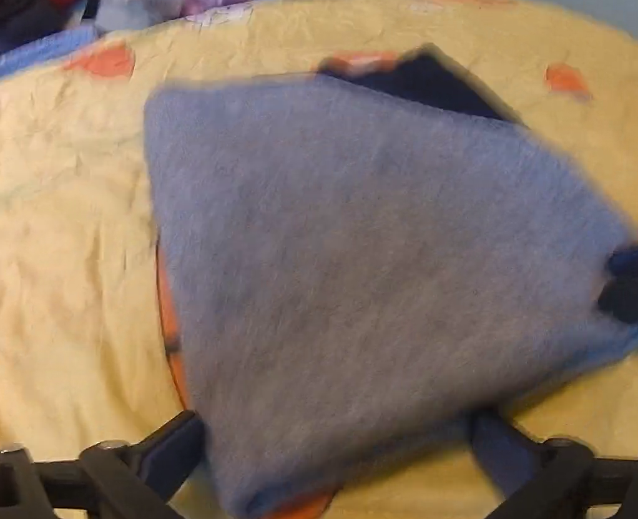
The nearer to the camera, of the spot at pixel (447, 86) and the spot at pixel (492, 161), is the spot at pixel (492, 161).
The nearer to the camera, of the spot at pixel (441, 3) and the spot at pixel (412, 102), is the spot at pixel (412, 102).
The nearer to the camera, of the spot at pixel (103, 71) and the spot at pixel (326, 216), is the spot at pixel (326, 216).
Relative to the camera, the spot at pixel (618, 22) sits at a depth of 91 cm.
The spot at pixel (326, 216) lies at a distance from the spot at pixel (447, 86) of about 15 cm.
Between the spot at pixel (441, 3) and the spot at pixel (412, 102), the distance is 51 cm.
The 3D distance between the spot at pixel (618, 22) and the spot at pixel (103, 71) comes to 117 cm.
